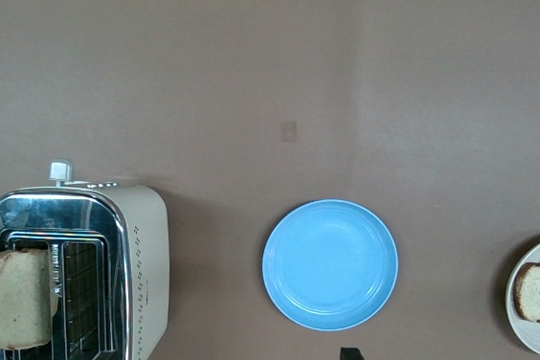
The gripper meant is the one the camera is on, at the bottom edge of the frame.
Prompt: pointing at the toaster @ (102,232): required horizontal and vertical move
Answer in millimeters.
Response: 147 millimetres left and 28 millimetres up

Prompt: Which way is the blue plate @ (330,254) from the fingertips, left or right, and how far? Answer in millimeters.
Response: 123 millimetres right

Prompt: Depth to the toaster @ (102,232), please. Answer in millimeters.
Response: approximately 381 millimetres

Prompt: How far forward of the tool tip is the blue plate @ (330,254), along the tool axis? Answer in millimeters.
Response: approximately 395 millimetres

